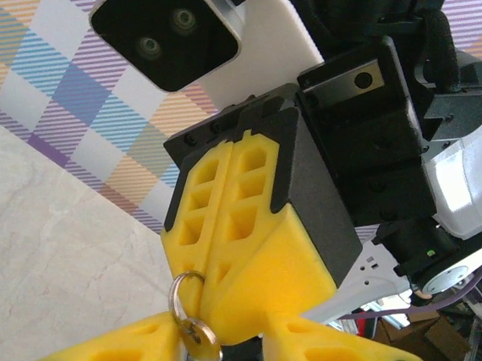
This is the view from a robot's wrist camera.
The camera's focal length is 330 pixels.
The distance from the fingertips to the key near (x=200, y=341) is 8 millimeters.
